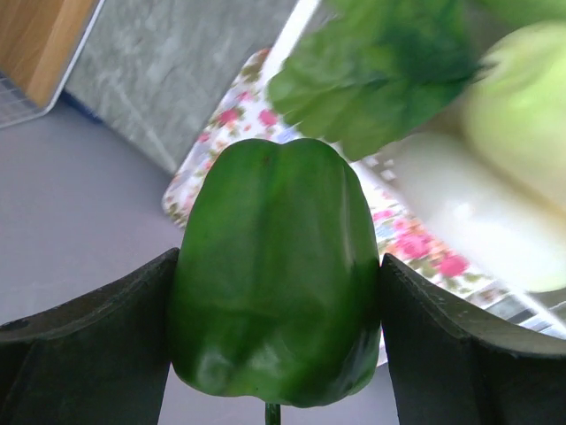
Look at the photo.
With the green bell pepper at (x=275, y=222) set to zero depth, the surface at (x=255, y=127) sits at 226mm.
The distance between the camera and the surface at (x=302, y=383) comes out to 103mm.
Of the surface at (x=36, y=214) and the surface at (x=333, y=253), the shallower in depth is the surface at (x=333, y=253).
